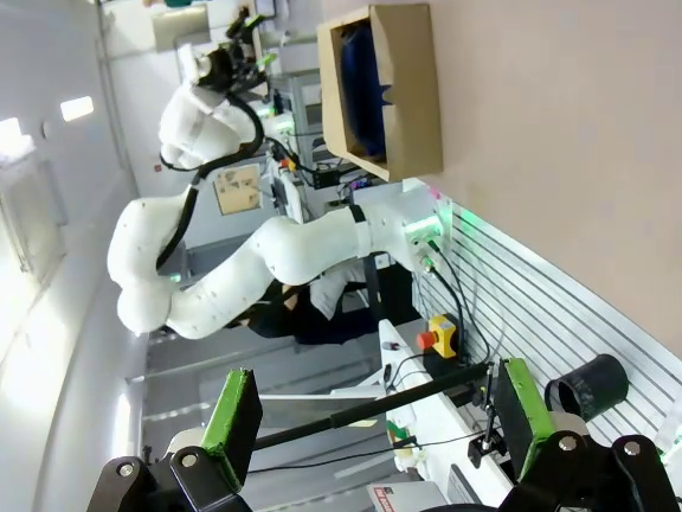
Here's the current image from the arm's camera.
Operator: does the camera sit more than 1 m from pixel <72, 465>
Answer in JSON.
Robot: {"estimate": true}
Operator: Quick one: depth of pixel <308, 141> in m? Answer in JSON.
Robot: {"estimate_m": 2.36}
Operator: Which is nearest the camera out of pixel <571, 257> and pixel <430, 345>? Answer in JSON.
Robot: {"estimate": "pixel <571, 257>"}
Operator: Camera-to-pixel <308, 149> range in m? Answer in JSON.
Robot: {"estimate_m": 2.37}
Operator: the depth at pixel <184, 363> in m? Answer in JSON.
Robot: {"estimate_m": 4.02}
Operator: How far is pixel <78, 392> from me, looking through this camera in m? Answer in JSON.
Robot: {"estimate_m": 2.65}
